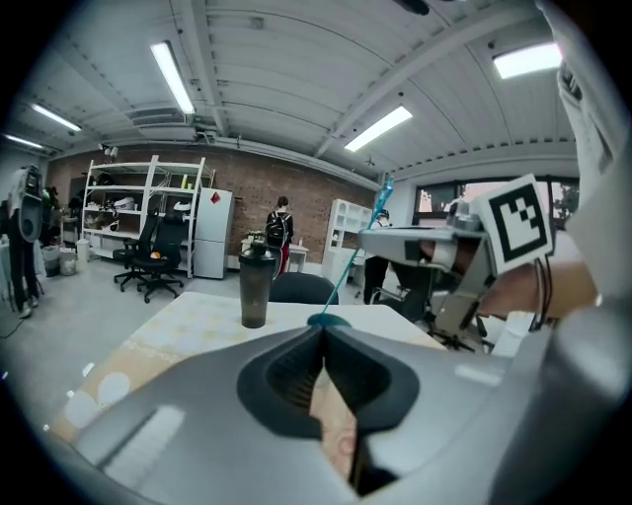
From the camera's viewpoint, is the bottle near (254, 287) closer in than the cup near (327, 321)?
Nope.
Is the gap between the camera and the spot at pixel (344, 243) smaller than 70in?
Nope.
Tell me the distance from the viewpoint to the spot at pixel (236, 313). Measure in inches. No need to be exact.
I'd estimate 15in.
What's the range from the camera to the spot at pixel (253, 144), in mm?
The spot at pixel (253, 144) sits about 2230mm away.
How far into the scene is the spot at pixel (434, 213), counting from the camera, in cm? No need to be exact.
Its depth is about 259cm.
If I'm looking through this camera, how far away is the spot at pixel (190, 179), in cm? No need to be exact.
About 215cm.
